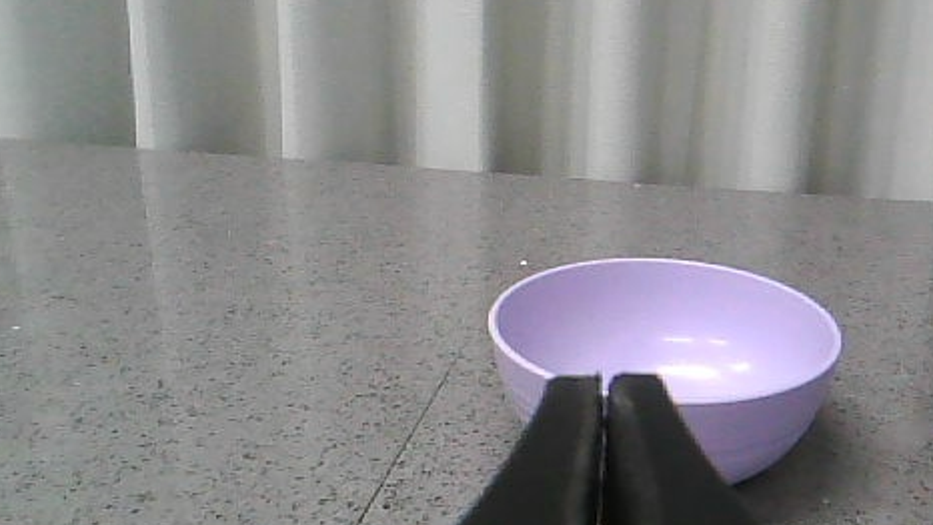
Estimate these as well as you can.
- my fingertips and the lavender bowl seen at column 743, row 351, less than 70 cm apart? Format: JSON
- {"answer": true}
